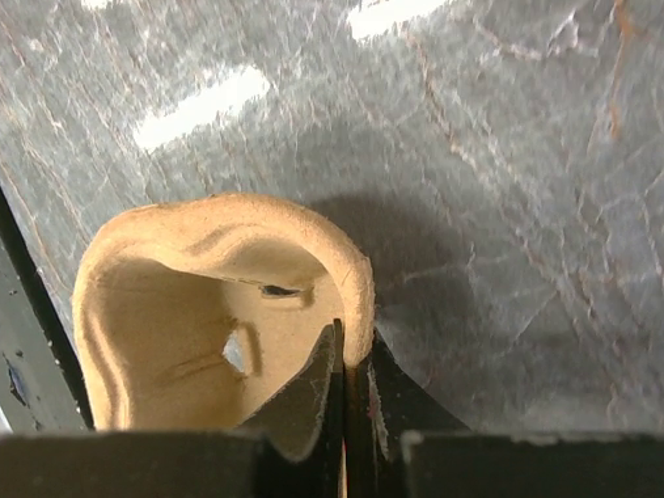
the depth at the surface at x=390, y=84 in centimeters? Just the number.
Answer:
13.4
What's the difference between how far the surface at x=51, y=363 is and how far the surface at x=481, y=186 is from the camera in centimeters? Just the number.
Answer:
18.7
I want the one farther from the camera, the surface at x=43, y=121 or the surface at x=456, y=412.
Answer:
surface at x=43, y=121
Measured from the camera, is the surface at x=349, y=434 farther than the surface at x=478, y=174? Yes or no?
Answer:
No
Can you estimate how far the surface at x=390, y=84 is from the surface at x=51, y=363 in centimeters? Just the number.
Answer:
28.2
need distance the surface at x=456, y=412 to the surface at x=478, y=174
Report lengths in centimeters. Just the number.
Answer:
7.4
